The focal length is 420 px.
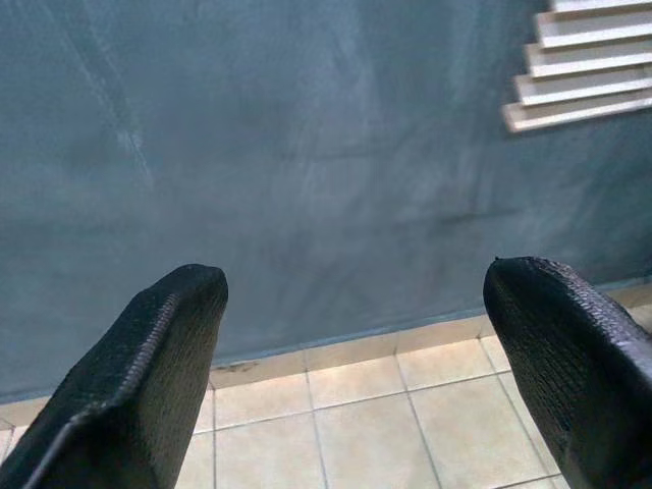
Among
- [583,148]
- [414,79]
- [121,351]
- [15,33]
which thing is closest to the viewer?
[121,351]

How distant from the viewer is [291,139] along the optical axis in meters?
0.446

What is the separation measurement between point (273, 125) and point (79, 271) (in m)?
0.313

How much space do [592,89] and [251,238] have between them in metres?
0.420

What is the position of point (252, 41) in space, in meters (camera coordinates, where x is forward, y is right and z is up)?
(0.365, -0.070, 0.181)

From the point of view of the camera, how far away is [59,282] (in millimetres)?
523

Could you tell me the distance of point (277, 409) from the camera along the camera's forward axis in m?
0.807

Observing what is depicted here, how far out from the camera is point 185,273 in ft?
0.296

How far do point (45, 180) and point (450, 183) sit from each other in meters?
0.467

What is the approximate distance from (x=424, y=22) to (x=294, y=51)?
0.125 meters

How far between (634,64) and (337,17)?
30.3cm

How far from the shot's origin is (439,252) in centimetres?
65.4

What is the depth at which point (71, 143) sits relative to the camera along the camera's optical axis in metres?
0.395

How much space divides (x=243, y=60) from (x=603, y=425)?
389 millimetres

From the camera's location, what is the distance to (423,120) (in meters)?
0.466

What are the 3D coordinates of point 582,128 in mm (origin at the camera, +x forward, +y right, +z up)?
(523, 319, 148)

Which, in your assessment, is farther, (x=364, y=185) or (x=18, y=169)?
(x=364, y=185)

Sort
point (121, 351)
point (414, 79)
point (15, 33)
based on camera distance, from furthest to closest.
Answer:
point (414, 79) → point (15, 33) → point (121, 351)

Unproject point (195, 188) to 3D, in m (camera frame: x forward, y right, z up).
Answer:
(0.465, -0.153, 0.063)

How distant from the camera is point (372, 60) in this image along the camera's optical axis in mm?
403

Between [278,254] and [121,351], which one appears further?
[278,254]

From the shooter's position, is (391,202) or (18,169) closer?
(18,169)

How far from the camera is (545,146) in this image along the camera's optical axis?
0.533 m
